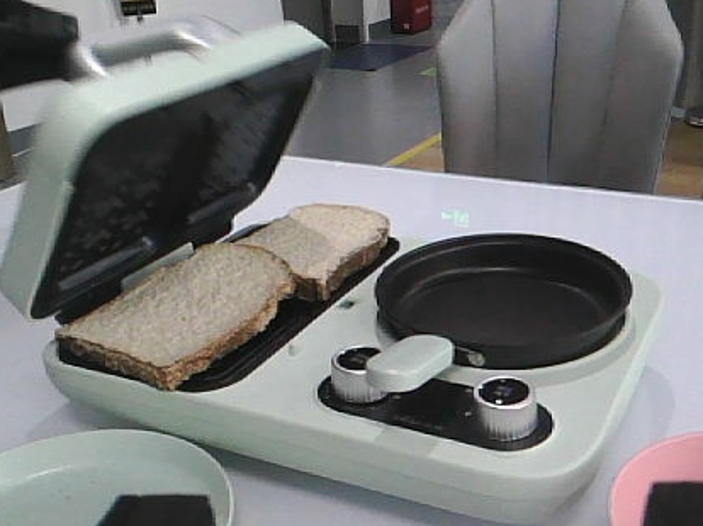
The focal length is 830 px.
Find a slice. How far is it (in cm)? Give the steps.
Position in the image: (163, 331)
Opposite edges: (104, 365), (281, 262)
Apparent size = sqrt((281 - 104)^2 + (365 - 262)^2) = 205 px
Real size ≈ 13.4 cm
Distance from the camera = focal length * real size / apparent size = 830 * 13.4 / 205 = 54.3 cm
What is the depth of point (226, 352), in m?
0.500
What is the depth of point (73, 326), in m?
0.525
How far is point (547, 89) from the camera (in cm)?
178.8
